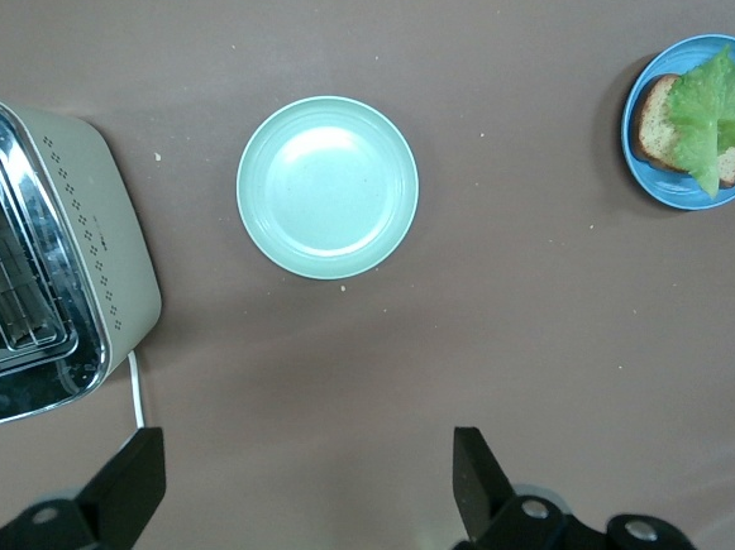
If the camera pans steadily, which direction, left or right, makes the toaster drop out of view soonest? right
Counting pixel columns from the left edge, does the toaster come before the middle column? yes
